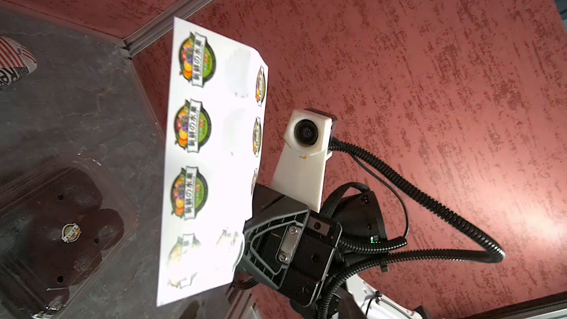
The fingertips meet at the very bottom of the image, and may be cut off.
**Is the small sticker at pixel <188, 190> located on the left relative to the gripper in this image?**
Yes

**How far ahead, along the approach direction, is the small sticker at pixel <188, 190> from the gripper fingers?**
Approximately 2 in

